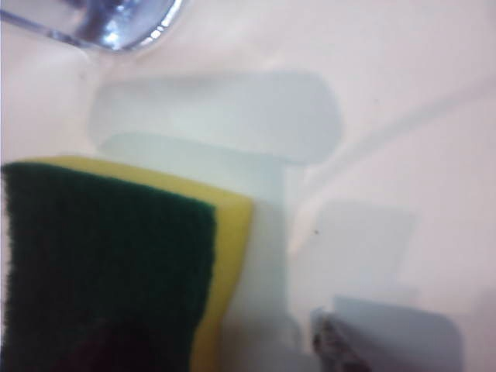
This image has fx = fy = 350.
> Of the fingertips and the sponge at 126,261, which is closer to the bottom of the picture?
The fingertips are closer to the bottom edge than the sponge at 126,261.
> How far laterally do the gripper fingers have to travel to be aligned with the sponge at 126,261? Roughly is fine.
It's 2 cm to the left.
